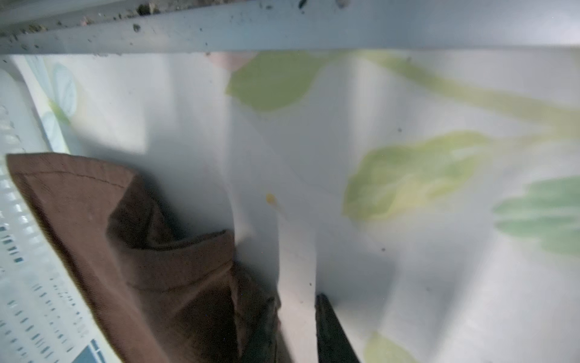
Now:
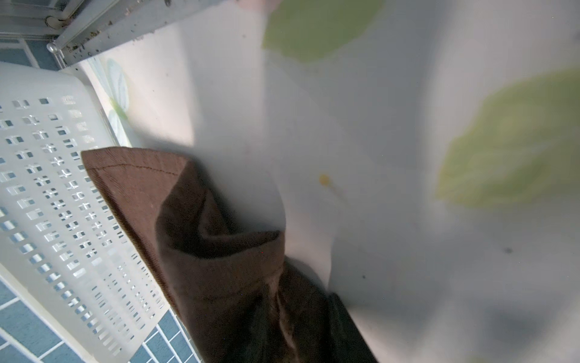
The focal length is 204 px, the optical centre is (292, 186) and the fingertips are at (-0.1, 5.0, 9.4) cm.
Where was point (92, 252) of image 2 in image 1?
[0, 270]
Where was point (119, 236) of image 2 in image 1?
[38, 255]
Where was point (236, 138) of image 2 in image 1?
[196, 158]
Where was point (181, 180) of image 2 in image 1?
[127, 193]
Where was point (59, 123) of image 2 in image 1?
out of view
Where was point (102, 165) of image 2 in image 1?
[33, 171]
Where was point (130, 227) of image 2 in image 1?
[59, 240]
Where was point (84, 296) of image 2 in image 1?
out of view
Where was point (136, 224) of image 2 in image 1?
[67, 238]
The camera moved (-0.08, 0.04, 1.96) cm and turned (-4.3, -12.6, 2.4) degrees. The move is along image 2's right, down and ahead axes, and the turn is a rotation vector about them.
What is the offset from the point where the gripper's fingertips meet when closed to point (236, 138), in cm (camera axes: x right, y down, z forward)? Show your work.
Same point in image 1: (196, 158)
Lens distortion: small, but non-square pixels can throw off triangulation
Depth by eye ≈ 9.1 cm
Right of the camera = (x - centre x) * depth / focal length = (236 - 292) * 9.1 / 204 = -2.5 cm
Down from the camera = (y - centre y) * depth / focal length = (138 - 186) * 9.1 / 204 = -2.1 cm
From the fingertips = (right, down, depth) - fingertips = (-2.5, -2.1, 9.1) - (-0.1, 5.0, 9.4) = (-2.4, -7.1, -0.3) cm
Between the fingers? no
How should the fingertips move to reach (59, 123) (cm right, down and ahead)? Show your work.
Same point in image 1: out of view, so can't triangulate
Depth by eye ≈ 17.2 cm
Right of the camera ≈ -19.7 cm
Down from the camera ≈ -5.0 cm
From the fingertips = (right, down, depth) - fingertips = (-19.7, -5.0, 17.2) - (-0.1, 5.0, 9.4) = (-19.6, -10.0, 7.8) cm
Between the fingers? no
